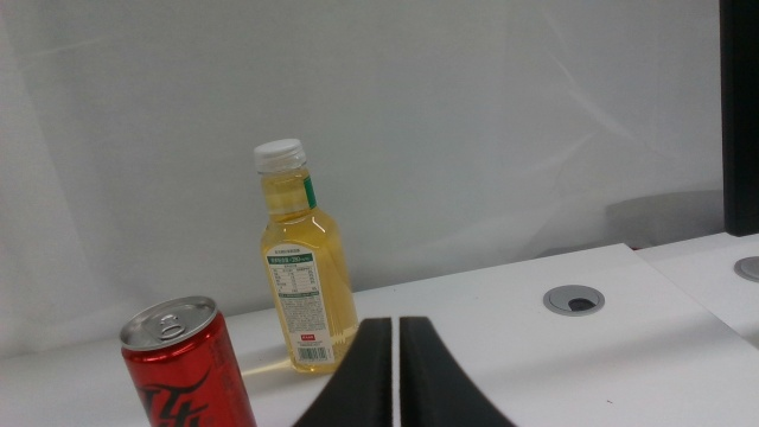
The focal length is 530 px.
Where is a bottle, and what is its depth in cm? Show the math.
Pixel: (301, 243)
Edge pixels: (265, 265), (341, 247)
Span in pixels = √((341 − 265)² + (265 − 247)²) = 78 px
Real span ≈ 6.7 cm
Depth = focal length × real span ÷ span in pixels = 530 × 6.7 ÷ 78 = 45.5 cm
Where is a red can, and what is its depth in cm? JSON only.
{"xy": [178, 354], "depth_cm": 30.7}
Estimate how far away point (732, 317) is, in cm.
47.7
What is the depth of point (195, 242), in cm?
59.2
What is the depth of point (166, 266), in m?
0.60
